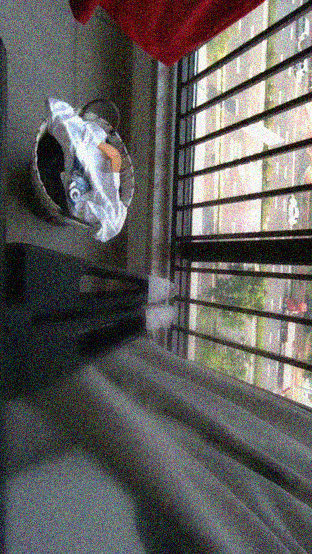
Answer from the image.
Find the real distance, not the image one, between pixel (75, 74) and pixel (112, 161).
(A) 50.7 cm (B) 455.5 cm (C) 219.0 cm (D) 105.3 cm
A
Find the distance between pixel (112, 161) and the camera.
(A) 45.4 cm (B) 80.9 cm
B
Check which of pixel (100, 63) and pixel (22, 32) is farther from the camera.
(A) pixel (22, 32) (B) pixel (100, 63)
B
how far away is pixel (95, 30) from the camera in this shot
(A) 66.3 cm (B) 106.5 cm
B
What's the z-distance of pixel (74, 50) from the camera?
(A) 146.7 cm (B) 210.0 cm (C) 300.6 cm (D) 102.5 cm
D
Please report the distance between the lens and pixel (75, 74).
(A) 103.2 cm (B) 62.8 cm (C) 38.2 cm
A
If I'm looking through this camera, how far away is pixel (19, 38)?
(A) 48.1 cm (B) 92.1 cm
B
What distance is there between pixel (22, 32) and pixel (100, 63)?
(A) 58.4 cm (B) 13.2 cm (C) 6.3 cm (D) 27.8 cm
D
